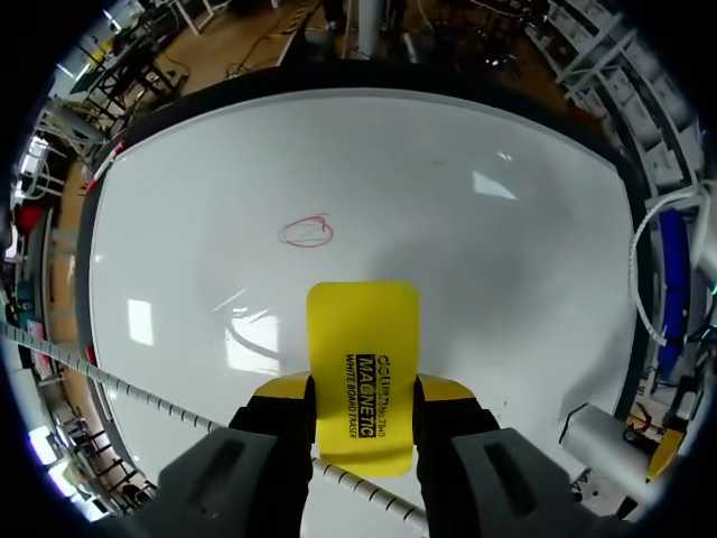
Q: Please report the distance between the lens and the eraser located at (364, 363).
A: 88 mm
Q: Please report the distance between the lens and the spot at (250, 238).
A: 180 mm
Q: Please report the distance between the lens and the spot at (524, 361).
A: 178 mm
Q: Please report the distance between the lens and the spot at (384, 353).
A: 88 mm
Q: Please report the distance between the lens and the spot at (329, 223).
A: 181 mm
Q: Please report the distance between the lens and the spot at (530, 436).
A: 173 mm
